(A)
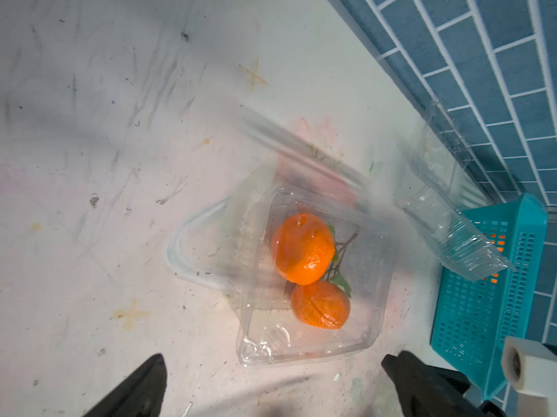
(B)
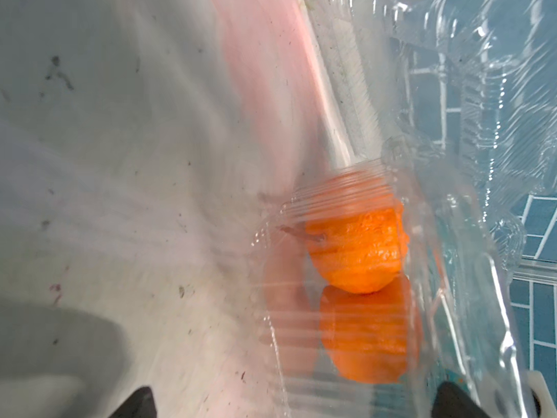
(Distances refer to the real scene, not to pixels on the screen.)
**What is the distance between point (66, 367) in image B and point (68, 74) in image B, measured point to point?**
About 2.7 inches.

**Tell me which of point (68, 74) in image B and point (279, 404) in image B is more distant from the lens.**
Point (279, 404) in image B.

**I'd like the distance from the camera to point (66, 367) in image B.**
About 3.6 inches.

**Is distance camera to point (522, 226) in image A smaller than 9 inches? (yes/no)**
No.

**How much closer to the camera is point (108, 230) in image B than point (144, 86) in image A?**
3.2 inches.

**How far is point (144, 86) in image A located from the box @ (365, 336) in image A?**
About 15.8 inches.

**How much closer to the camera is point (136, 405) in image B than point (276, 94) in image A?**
6.0 inches.

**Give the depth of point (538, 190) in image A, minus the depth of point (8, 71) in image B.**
18.6 inches.

